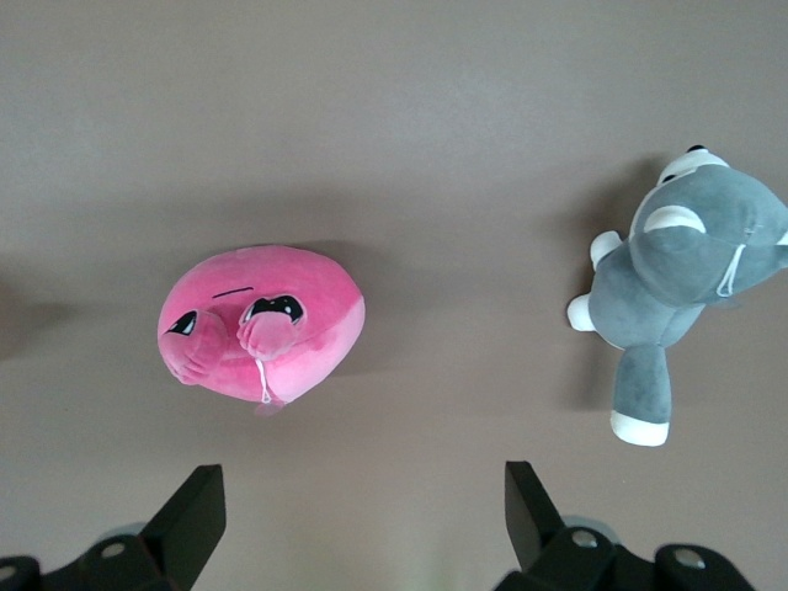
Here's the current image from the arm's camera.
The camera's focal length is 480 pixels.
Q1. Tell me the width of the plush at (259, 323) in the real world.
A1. Something like 158 mm.

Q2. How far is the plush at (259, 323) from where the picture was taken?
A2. About 335 mm from the camera.

